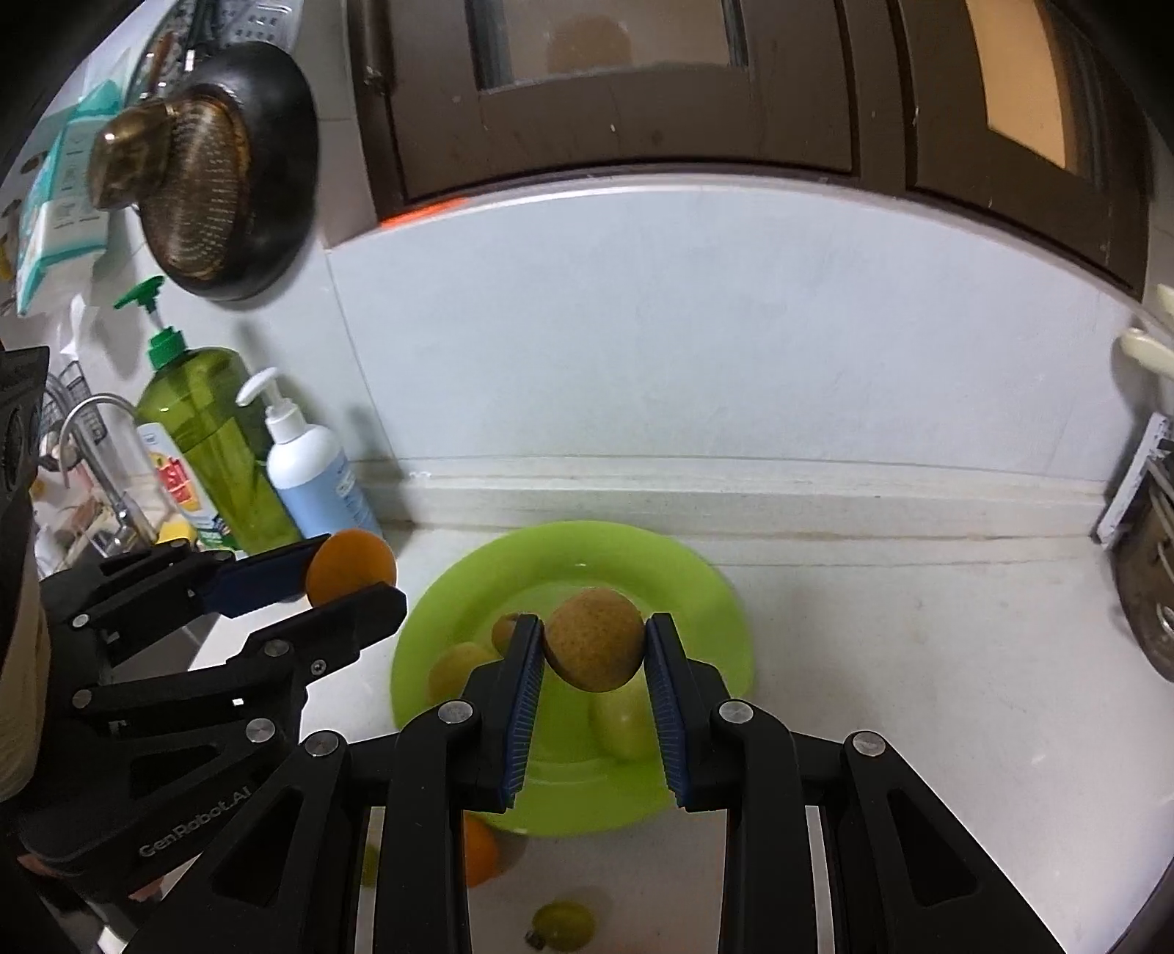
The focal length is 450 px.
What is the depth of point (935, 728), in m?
0.19
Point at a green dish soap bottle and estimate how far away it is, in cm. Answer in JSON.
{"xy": [205, 448], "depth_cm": 23.0}
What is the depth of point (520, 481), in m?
0.35
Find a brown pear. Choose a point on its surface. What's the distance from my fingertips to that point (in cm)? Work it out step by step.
Where the fingertips would meet: at (596, 630), depth ≈ 12.9 cm
Brown pear: at (594, 646), depth ≈ 10.6 cm
Forward = object depth - fingertip depth = 10.6 - 12.9 = -2.3 cm
Right of the fingertips ≈ -0.1 cm
Down from the fingertips ≈ -0.2 cm
Straight-line distance = √(forward² + right² + down²) = √((-2.3)² + (-0.1)² + (-0.2)²) = 2.3 cm
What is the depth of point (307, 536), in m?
0.30
